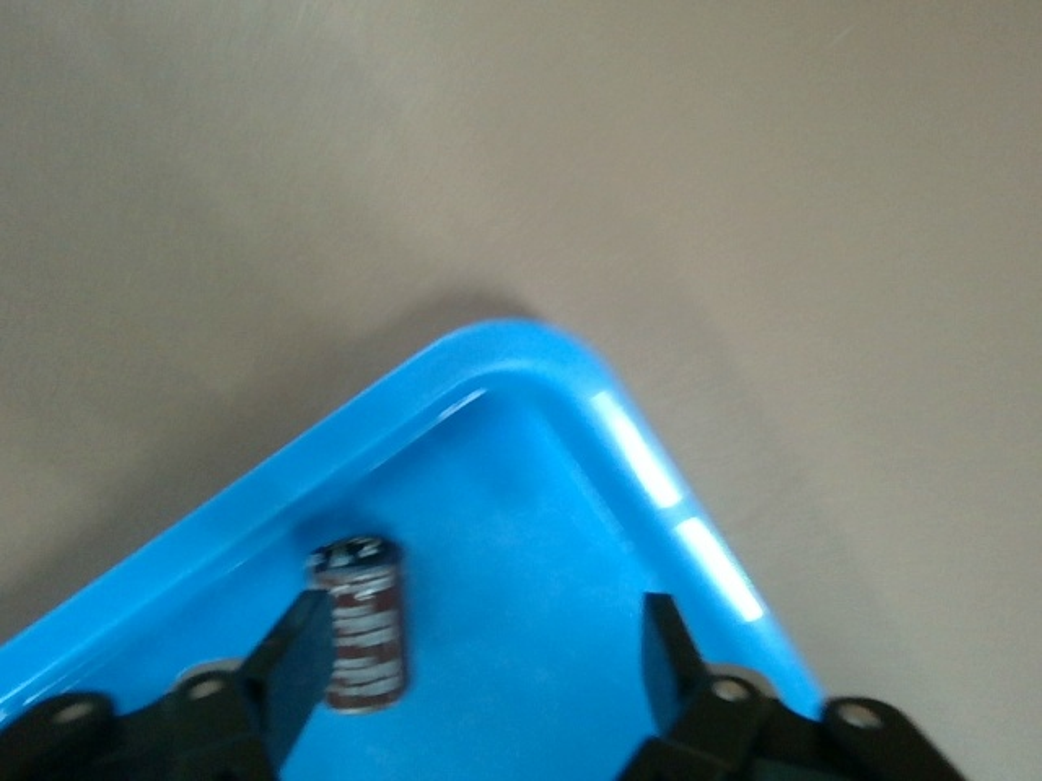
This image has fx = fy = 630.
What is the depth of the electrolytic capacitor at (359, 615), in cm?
17.9
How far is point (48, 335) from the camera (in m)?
0.186
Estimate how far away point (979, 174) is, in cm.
21.2
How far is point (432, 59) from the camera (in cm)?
18.6
